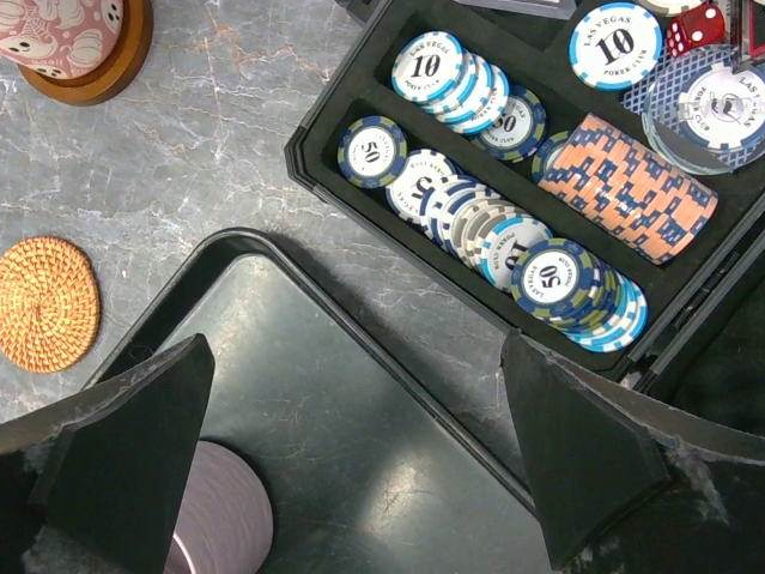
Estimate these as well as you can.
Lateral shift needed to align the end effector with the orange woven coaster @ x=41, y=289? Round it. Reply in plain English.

The horizontal offset in the image from the tool tip to the orange woven coaster @ x=41, y=289 is 23 cm to the left.

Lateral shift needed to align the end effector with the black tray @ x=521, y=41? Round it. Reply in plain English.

The horizontal offset in the image from the tool tip to the black tray @ x=521, y=41 is 8 cm to the right.

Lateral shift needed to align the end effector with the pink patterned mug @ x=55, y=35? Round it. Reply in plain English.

The horizontal offset in the image from the tool tip to the pink patterned mug @ x=55, y=35 is 18 cm to the left.

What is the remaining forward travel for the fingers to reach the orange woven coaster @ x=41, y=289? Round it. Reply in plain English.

The orange woven coaster @ x=41, y=289 lies ahead of the gripper tips, along the gripper axis, by 15 cm.

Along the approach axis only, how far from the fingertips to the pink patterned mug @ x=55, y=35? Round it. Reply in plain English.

The forward offset of the pink patterned mug @ x=55, y=35 from the gripper's fingertips along the gripper's axis is 23 cm.

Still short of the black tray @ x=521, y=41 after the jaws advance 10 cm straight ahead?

Yes

